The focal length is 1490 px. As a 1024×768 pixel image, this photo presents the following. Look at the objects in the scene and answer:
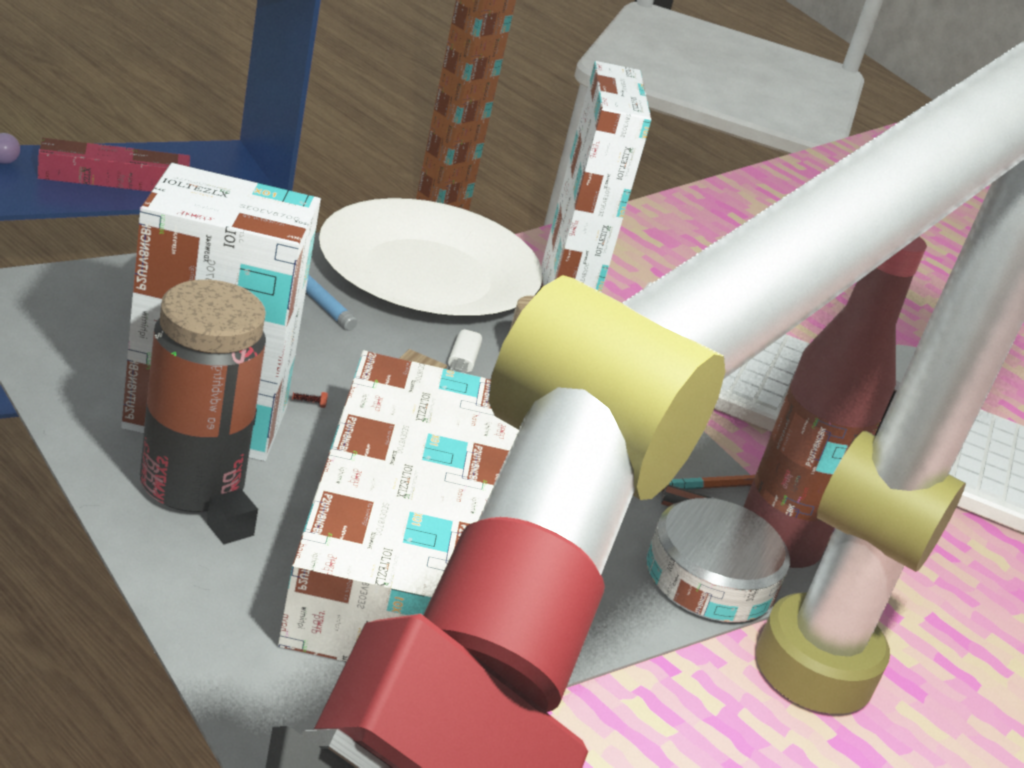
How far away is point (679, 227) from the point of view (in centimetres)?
136.2

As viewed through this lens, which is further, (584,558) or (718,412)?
(718,412)

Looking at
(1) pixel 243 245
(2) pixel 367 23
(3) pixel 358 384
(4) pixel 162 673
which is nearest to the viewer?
(1) pixel 243 245

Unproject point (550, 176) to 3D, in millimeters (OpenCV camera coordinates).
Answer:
(79, -428, 3064)

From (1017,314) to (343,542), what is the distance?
370mm

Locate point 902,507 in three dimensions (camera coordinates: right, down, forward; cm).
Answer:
(20.8, 6.6, 79.2)

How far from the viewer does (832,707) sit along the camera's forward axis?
85.9cm

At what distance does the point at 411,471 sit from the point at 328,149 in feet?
7.10

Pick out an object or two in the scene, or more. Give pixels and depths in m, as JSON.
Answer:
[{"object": "bottle", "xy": [832, 406], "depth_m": 0.903}, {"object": "jar", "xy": [202, 393], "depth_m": 0.834}]

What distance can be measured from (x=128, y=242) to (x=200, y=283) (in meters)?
1.71

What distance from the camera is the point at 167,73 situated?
307.7 cm

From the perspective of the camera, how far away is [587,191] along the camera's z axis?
1.08 metres

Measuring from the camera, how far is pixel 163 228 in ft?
2.82

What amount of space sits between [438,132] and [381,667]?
234.5cm

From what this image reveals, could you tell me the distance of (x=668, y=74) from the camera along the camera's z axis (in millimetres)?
2383

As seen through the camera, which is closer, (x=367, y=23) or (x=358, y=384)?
(x=358, y=384)

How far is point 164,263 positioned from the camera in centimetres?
87.2

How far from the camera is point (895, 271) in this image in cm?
86.5
